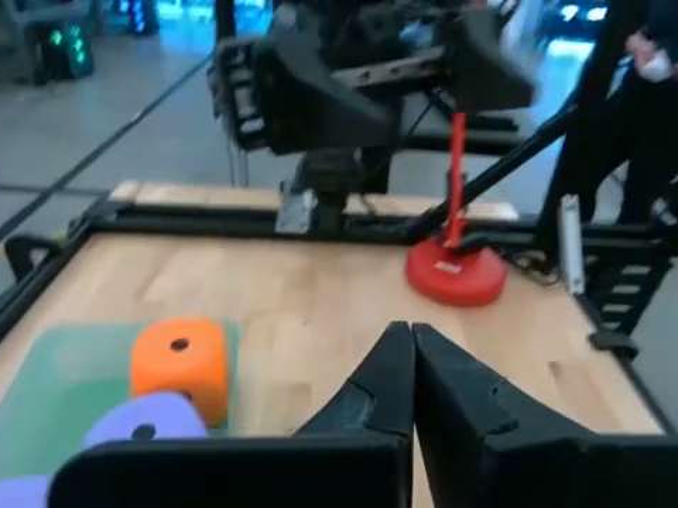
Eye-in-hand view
The Euclidean distance from the gripper fingertips to the orange die near (177, 359) is 13.6 inches.
